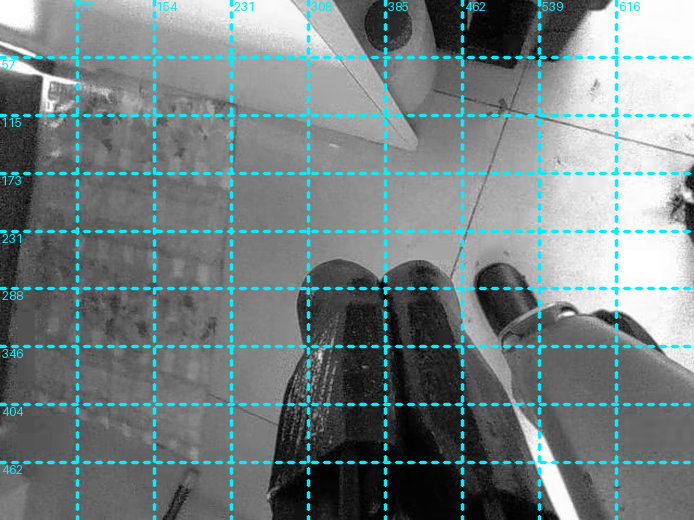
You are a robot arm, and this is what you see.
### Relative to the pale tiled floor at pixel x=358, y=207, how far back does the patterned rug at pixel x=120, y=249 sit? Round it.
0.13 metres.

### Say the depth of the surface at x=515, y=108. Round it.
0.58 metres.

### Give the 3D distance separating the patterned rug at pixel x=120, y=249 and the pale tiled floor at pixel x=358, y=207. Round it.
0.44 metres.

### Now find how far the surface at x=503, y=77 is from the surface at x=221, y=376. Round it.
0.63 metres.

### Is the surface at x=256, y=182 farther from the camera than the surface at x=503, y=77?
Yes.

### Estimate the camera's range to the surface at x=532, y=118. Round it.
0.58 metres.

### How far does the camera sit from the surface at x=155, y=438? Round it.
0.81 metres.

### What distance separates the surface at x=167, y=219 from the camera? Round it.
0.74 metres.

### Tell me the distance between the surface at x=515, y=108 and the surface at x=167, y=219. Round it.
0.57 metres.

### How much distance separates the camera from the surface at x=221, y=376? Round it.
0.76 metres.

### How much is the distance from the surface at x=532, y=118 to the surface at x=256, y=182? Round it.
0.41 metres.

